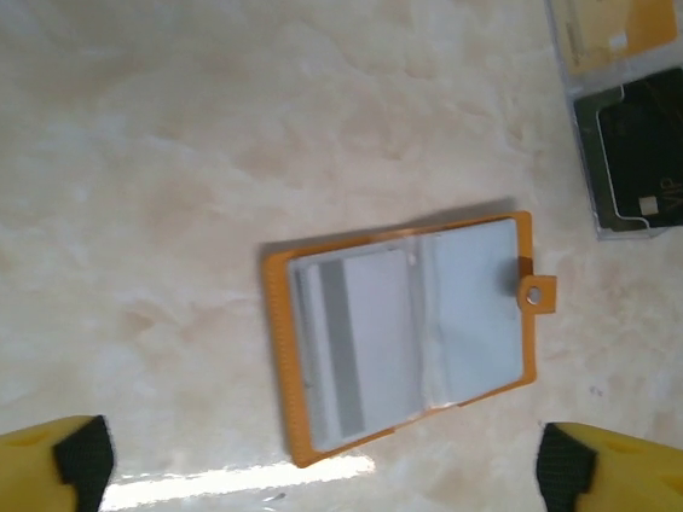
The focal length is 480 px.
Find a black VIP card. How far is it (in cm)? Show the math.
Pixel: (638, 127)
Edges: (632, 82), (655, 227)
Size in the image = √((655 - 632)² + (227 - 82)²) = 147 px
Physical size ≈ 8.7 cm
Distance = focal length · physical size / size in the image = 480 · 8.7 / 147 = 28.4 cm
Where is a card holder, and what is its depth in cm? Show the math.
Pixel: (403, 325)
Edges: (398, 231), (431, 411)
Size in the image = √((431 - 398)² + (411 - 231)²) = 183 px
Physical size ≈ 9.7 cm
Distance = focal length · physical size / size in the image = 480 · 9.7 / 183 = 25.4 cm
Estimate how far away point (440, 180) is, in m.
0.256
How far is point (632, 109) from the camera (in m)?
0.273
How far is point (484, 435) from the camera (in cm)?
28.3
